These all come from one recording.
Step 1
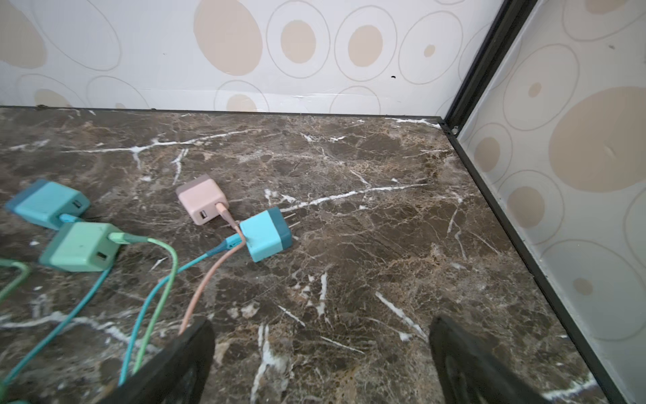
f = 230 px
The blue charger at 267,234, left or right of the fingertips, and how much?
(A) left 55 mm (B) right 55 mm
A
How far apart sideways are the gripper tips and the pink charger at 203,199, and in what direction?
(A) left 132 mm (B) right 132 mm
A
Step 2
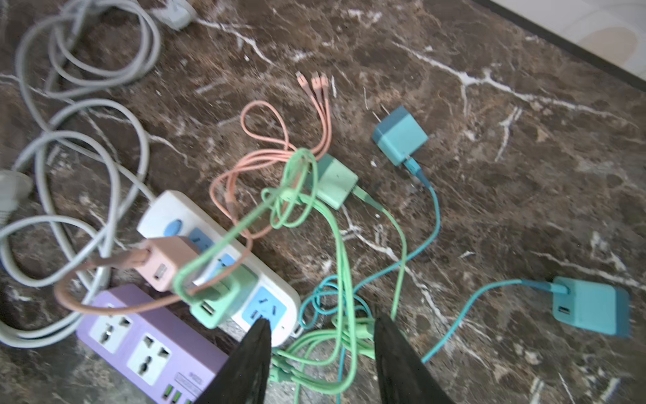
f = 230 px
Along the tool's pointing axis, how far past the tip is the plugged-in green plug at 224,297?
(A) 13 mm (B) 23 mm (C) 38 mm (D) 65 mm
D
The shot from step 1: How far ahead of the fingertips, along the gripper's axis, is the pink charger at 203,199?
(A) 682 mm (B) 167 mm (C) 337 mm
B
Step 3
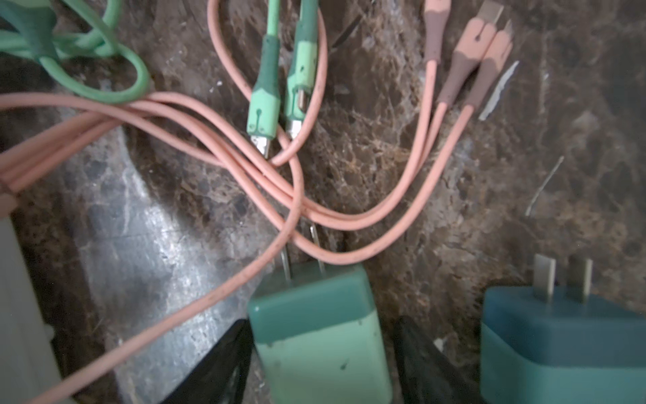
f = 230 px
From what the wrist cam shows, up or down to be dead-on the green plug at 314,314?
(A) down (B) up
B
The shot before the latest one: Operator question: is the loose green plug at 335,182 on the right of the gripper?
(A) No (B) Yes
B
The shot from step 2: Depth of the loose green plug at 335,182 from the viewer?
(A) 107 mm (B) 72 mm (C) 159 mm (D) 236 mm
D
